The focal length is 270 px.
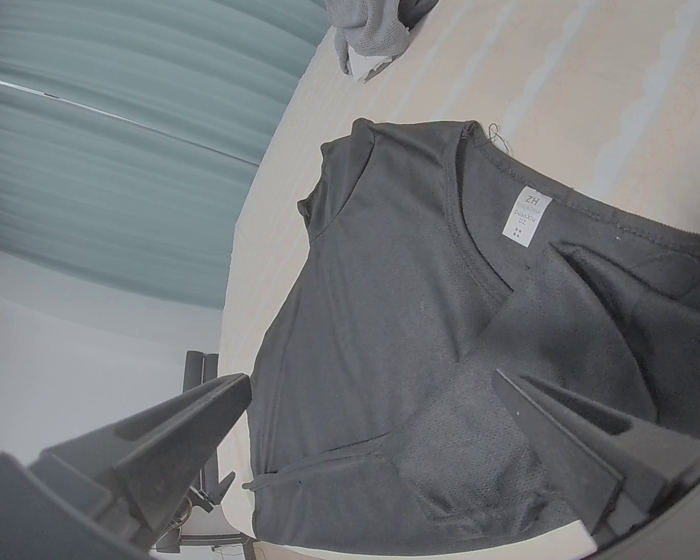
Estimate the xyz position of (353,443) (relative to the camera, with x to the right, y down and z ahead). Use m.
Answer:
(0.002, 0.146, 0.222)

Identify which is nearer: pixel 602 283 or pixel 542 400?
pixel 542 400

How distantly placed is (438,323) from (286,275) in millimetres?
341

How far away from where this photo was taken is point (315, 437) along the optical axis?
27.7 cm

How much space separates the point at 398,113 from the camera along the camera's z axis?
0.26m

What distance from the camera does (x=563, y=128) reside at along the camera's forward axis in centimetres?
11.2

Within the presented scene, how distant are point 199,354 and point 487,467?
2579 mm

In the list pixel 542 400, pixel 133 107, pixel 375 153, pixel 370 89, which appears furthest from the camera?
pixel 133 107

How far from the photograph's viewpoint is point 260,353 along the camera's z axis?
47.1 centimetres

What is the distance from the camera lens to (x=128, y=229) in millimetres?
1748

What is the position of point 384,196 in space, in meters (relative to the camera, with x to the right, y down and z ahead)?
(0.033, -0.080, 0.247)

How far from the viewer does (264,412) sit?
425 millimetres

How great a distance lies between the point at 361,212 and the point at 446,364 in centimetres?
17.8

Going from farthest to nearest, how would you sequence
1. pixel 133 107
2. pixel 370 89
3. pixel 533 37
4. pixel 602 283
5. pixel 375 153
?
pixel 133 107 → pixel 370 89 → pixel 375 153 → pixel 533 37 → pixel 602 283

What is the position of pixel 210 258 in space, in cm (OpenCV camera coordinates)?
(-123.4, -16.1, 220.2)

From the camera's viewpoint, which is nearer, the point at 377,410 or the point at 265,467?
the point at 377,410

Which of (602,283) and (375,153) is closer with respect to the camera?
(602,283)

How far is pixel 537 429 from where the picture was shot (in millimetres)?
64

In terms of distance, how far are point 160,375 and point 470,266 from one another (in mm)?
2659

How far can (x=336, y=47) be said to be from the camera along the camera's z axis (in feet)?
1.27

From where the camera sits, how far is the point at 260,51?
3.622 feet

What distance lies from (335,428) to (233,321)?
2.367ft

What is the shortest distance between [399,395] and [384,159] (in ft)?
0.72
